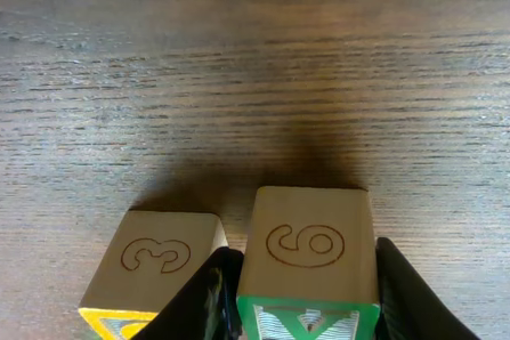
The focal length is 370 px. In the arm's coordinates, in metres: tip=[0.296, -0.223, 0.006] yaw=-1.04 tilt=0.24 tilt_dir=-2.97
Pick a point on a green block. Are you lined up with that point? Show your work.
Green block: at (307, 261)
Where the gripper would land: (295, 215)
Error right in the image ≈ 0.004 m
Error up in the image ≈ 0.016 m (measured parallel to the ground, though from here the point appears below the landing spot)
Image right, in the arm's axes = (cos(yaw), sin(yaw)) = (cos(-1.04), sin(-1.04)) = (0.506, -0.862)
Image up, in the arm's axes = (-sin(yaw), cos(yaw)) = (0.862, 0.506)
Move = error right × image right + error up × image up = 0.004 × (0.506, -0.862) + 0.016 × (0.862, 0.506) = (0.016, 0.005) m
Goal = tip + move = (0.296, -0.223) + (0.016, 0.005) = (0.312, -0.218) m
Length of the move = √(0.016² + 0.005²) = 0.017 m
Lined up (within 0.02 m)? 0.017 < 0.02, so yes
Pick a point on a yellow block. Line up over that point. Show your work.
Yellow block: at (154, 270)
Where the gripper would land: (295, 215)
Error right in the image ≈ -0.035 m
Error up in the image ≈ -0.002 m
Image right, in the arm's axes = (cos(yaw), sin(yaw)) = (cos(-1.04), sin(-1.04)) = (0.506, -0.862)
Image up, in the arm's axes = (-sin(yaw), cos(yaw)) = (0.862, 0.506)
Move = error right × image right + error up × image up = -0.035 × (0.506, -0.862) + (-0.002) × (0.862, 0.506) = (-0.019, 0.029) m
Goal = tip + move = (0.296, -0.223) + (-0.019, 0.029) = (0.277, -0.194) m
Length of the move = √((-0.019)² + 0.029²) = 0.035 m
Lined up to begin with (within 0.02 m)? 0.035 ≥ 0.02, so no
